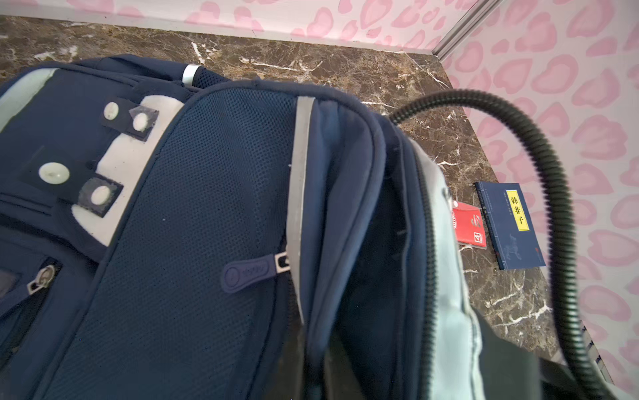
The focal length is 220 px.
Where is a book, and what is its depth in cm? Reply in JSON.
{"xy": [502, 200], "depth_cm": 52.4}
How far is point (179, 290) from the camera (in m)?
0.122
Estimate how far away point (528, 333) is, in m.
0.445
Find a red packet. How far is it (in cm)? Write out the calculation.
Pixel: (467, 214)
Endpoints: (464, 203), (472, 245)
Size in the image = √((472 − 464)² + (245 − 203)²) = 43 px
Physical size ≈ 8.3 cm
Distance from the camera = focal length × physical size / size in the image = 220 × 8.3 / 43 = 42.5 cm
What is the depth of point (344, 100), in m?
0.098
